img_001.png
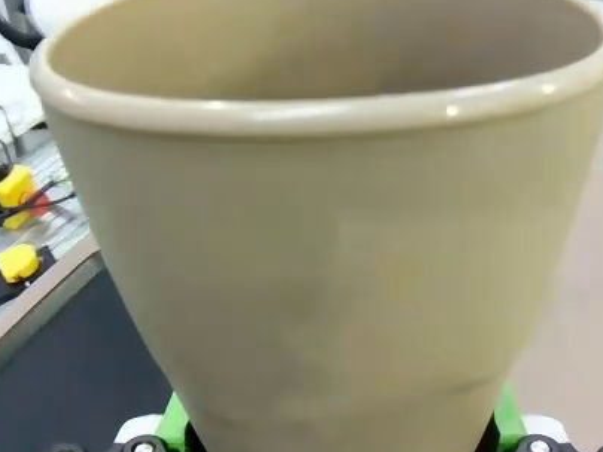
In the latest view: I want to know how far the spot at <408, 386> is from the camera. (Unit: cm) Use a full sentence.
By my estimate, the spot at <408, 386> is 7.3 cm from the camera.
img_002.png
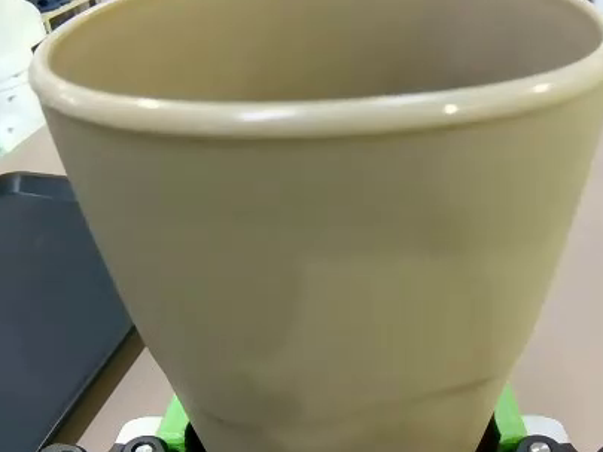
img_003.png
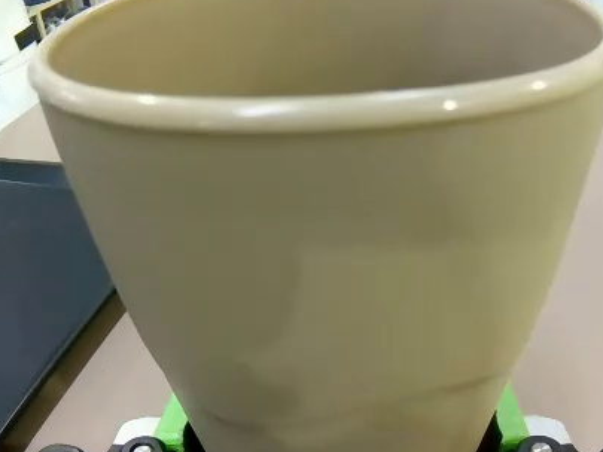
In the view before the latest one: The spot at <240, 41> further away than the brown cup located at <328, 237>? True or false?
True.
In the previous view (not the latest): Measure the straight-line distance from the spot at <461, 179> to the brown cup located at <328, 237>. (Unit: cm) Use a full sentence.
In the real scene, the spot at <461, 179> and the brown cup located at <328, 237> are separated by 1.4 cm, point to point.
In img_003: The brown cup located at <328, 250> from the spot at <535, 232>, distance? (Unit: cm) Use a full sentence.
A string stretched from the brown cup located at <328, 250> to the spot at <535, 232> would measure 2.6 cm.
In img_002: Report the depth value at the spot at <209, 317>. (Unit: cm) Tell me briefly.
The depth at the spot at <209, 317> is 6.5 cm.
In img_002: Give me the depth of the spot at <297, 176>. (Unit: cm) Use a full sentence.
The spot at <297, 176> lies at roughly 5.1 cm from the camera.
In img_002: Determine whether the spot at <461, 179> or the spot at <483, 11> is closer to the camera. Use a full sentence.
Of the two, the spot at <461, 179> and the spot at <483, 11>, the one nearest the camera is the spot at <461, 179>.
